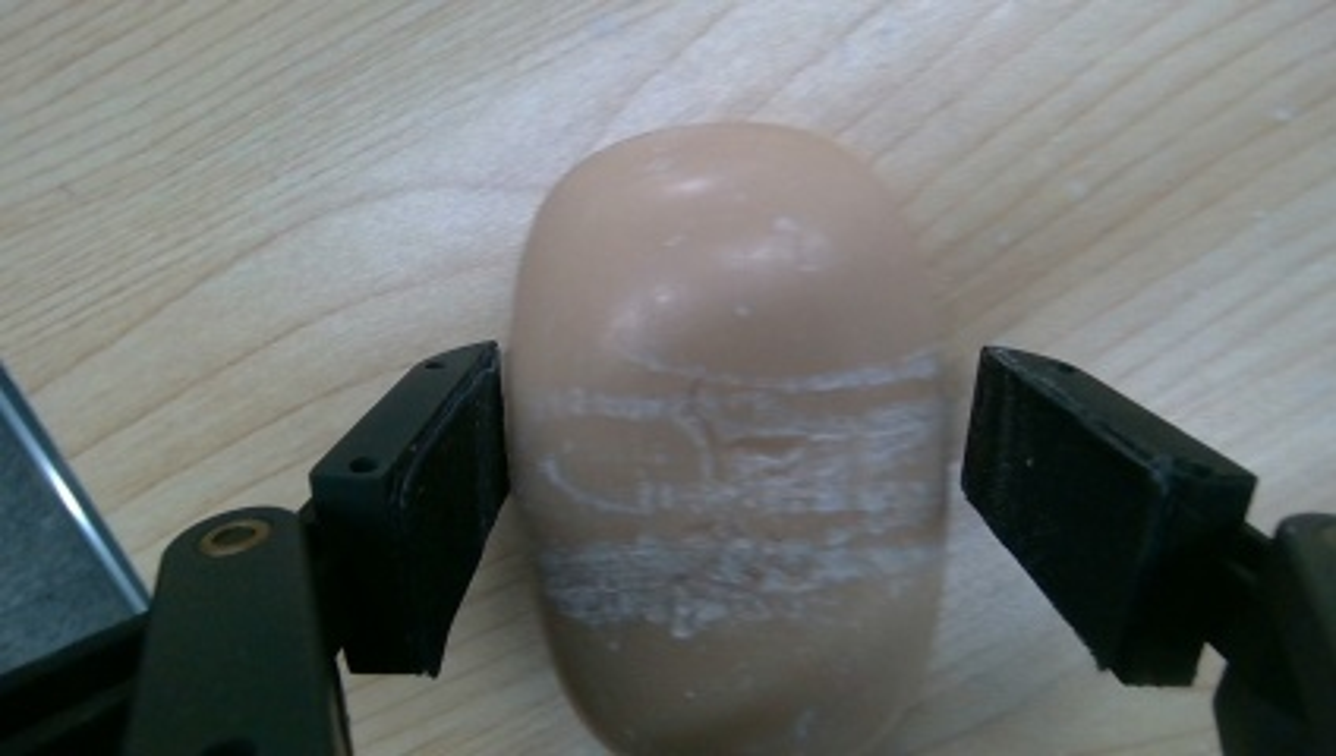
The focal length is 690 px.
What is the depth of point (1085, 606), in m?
0.07
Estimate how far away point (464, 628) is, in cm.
11.4
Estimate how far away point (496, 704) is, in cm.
11.7
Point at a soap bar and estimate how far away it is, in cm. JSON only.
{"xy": [726, 401], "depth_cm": 7.2}
